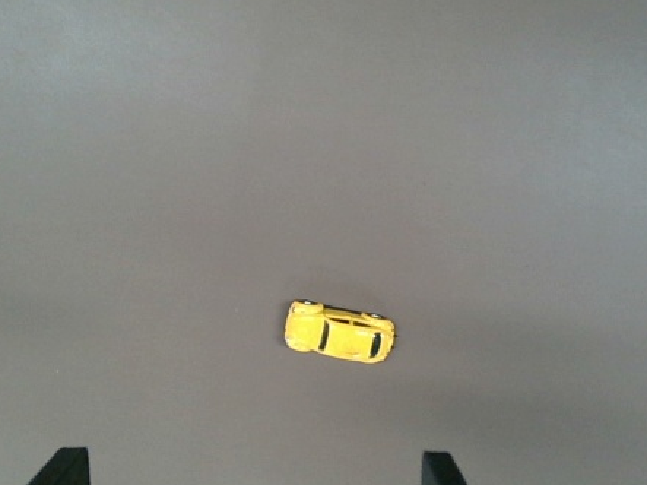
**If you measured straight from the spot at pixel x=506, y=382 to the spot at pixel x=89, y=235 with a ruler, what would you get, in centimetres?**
43.9cm

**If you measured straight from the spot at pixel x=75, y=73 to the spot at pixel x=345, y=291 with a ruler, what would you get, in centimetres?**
32.9cm

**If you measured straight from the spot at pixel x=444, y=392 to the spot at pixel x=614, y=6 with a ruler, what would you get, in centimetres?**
39.2cm

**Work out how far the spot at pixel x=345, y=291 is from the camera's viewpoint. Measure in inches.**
22.0in

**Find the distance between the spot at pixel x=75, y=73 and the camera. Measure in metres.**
0.521m

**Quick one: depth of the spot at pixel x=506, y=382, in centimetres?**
57.2cm

